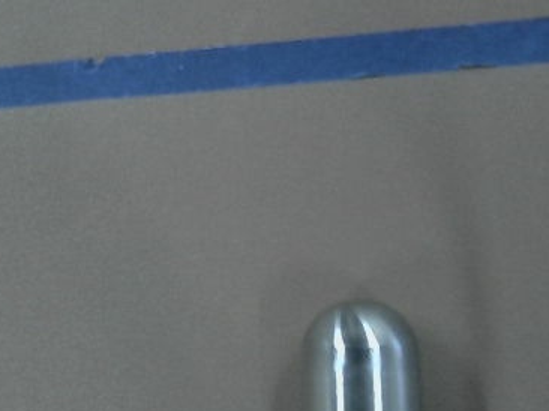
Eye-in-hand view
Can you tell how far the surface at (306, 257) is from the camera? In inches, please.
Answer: 6.1 inches
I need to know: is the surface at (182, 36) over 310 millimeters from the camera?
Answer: nope
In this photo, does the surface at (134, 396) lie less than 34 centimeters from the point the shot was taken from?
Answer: yep
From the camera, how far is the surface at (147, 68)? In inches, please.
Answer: 6.5 inches
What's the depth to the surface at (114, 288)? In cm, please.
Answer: 16.3 centimeters
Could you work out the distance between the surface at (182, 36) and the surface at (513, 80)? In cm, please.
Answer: 7.5 centimeters
